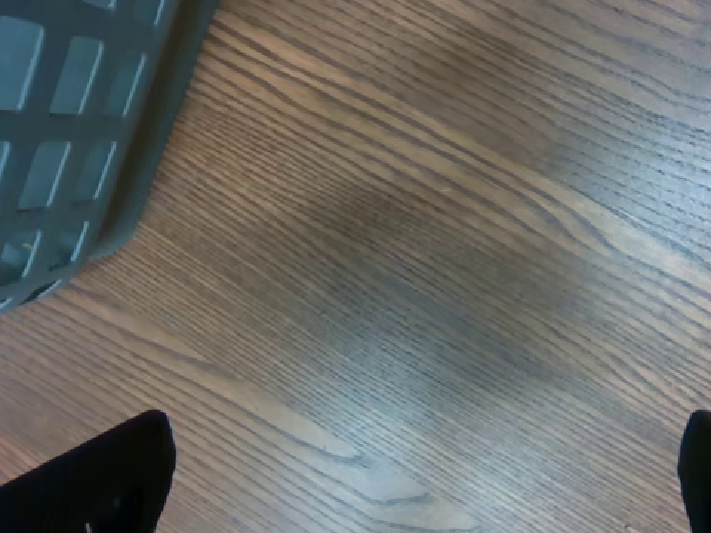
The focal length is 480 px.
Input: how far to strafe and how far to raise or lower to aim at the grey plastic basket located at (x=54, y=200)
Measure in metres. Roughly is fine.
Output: 0.13 left, then 0.02 up
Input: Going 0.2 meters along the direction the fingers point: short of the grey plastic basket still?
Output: no
